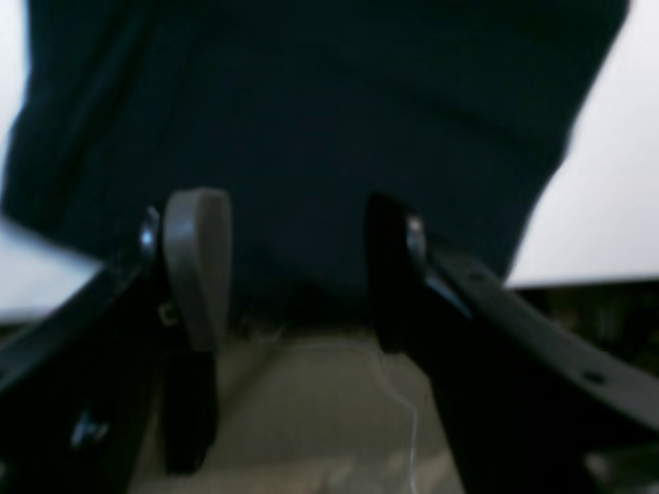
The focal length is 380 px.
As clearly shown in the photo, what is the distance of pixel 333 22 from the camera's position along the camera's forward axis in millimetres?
152

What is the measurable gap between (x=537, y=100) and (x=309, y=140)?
0.334 feet

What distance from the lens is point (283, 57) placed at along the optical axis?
0.487 ft

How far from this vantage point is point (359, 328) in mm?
156

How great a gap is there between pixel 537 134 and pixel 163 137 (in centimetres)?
15.6

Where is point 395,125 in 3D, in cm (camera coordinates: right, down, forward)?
(2.7, -5.0, 15.7)

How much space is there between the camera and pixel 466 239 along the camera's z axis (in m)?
0.164

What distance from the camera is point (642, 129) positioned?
0.597 feet

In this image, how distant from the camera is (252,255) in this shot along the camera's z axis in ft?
0.477

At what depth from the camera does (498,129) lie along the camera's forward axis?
6.56 inches

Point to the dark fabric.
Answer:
(302, 138)

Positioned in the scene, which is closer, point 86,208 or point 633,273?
point 86,208

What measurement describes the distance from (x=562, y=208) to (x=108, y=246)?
7.49 inches

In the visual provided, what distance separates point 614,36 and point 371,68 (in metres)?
0.114

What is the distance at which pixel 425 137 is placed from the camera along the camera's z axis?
160 millimetres

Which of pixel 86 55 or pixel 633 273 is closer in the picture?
pixel 86 55

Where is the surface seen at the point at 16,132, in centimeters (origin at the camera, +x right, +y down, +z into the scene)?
(-11.6, -4.2, 12.8)
